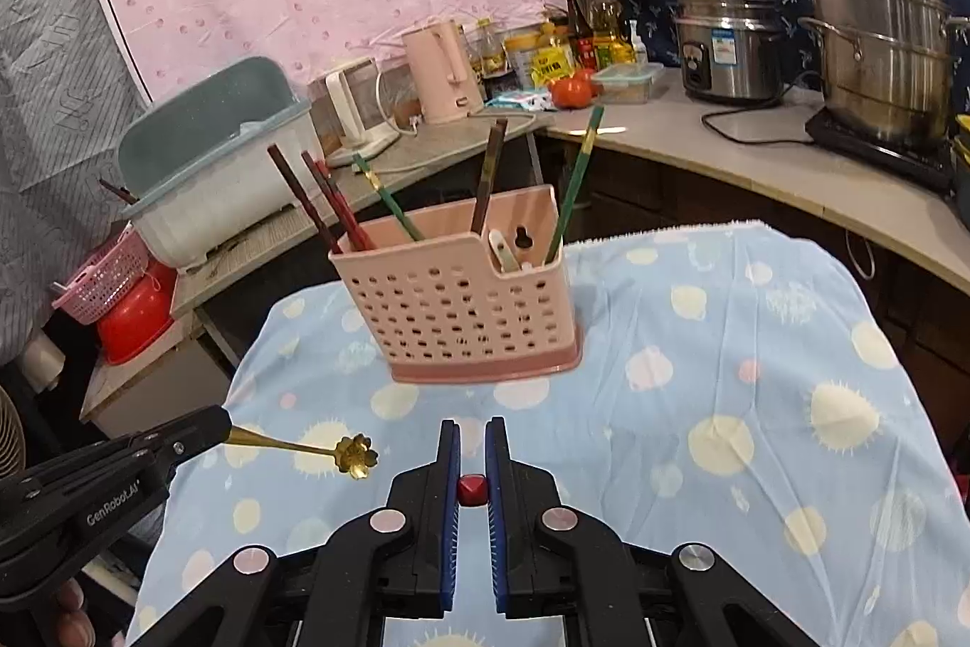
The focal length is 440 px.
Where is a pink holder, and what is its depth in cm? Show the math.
Pixel: (445, 318)
Edges: (438, 205), (471, 382)
Size in the image = sqrt((471 - 438)^2 + (382 - 205)^2) = 180 px
Physical size ≈ 16.0 cm
Depth = focal length * physical size / size in the image = 440 * 16.0 / 180 = 39.1 cm
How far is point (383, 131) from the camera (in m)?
0.903
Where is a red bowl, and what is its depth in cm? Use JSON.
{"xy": [136, 321], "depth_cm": 70.9}
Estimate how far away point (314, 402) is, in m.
0.436
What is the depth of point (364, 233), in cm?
39.3
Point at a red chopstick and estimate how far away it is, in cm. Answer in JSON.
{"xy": [275, 154], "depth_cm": 30.5}
